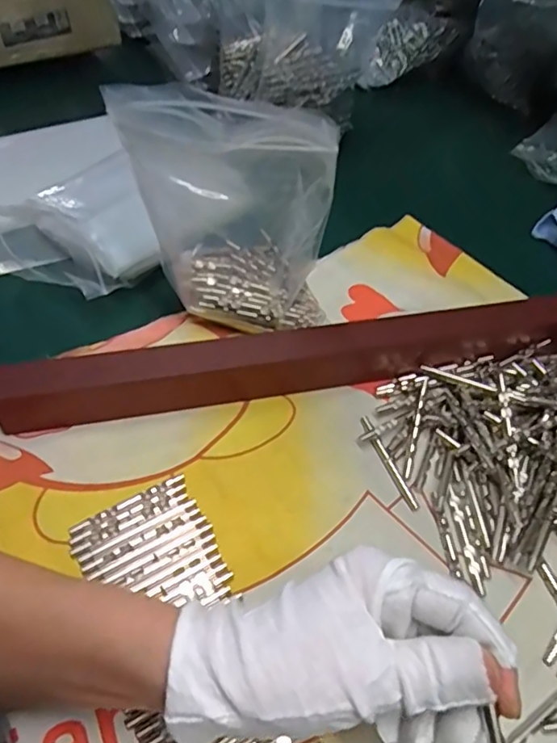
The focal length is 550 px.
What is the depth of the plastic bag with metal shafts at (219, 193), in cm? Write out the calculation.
Endpoints: (219, 96), (220, 324)
Actual size ≈ 14.8 cm
Apparent size = √((220 - 219)² + (324 - 96)²) = 228 px
Distance from the camera = focal length · actual size / apparent size = 550 · 14.8 / 228 = 35.7 cm
